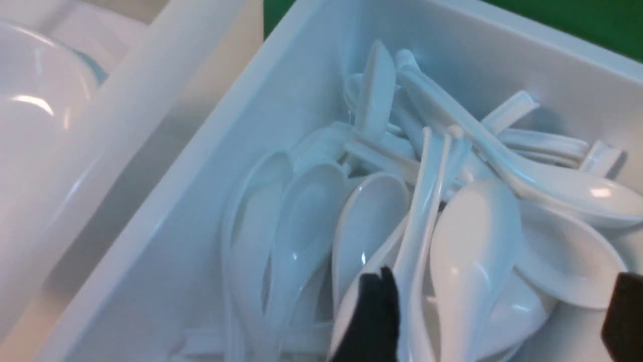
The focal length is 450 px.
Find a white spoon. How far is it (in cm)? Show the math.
Pixel: (476, 235)
Opposite edges: (430, 263), (508, 276)
Size in pixels = √((508 - 430)² + (276 - 263)²) = 79 px
True size ≈ 3.2 cm
Distance = focal length × true size / size in pixels = 450 × 3.2 / 79 = 18.2 cm
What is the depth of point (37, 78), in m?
0.222
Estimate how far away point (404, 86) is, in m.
0.260
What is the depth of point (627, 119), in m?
0.240
